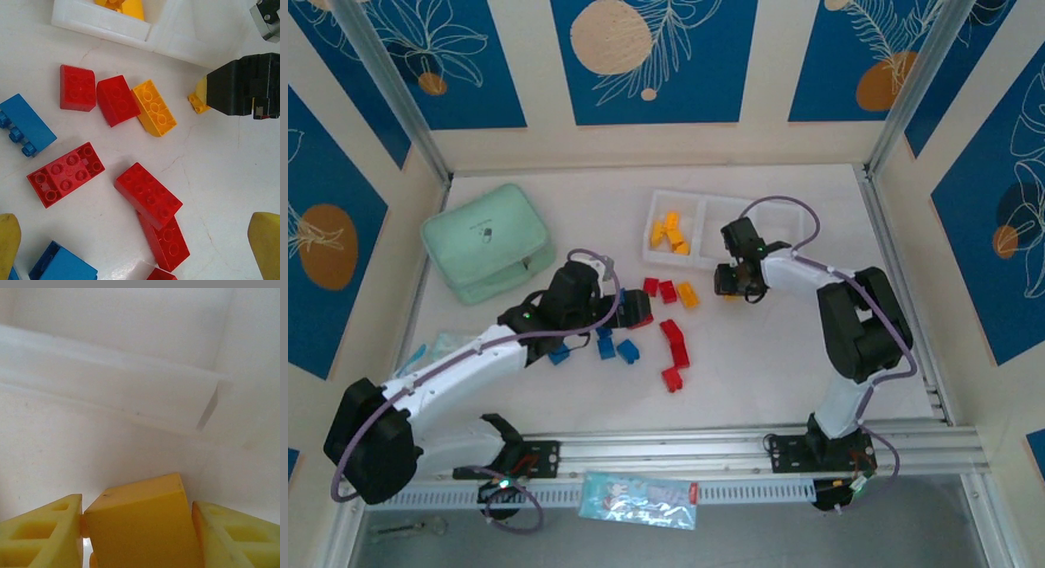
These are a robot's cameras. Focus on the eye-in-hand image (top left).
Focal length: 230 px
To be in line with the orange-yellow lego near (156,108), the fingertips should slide 2.8 centimeters right.
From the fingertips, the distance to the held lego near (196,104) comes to 25.6 centimeters.
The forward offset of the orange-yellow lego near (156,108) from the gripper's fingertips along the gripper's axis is 19.2 centimeters.
